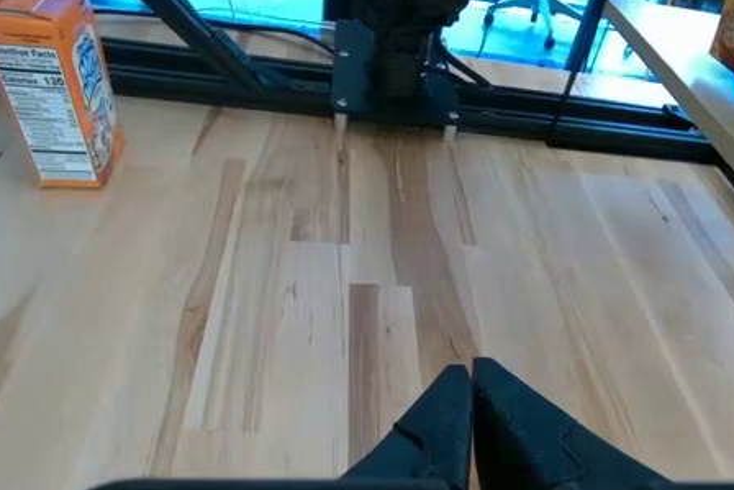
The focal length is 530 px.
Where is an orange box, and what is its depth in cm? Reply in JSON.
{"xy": [36, 25], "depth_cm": 30.8}
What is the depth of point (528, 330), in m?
0.373
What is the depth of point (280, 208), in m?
0.416
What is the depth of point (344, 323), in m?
0.348
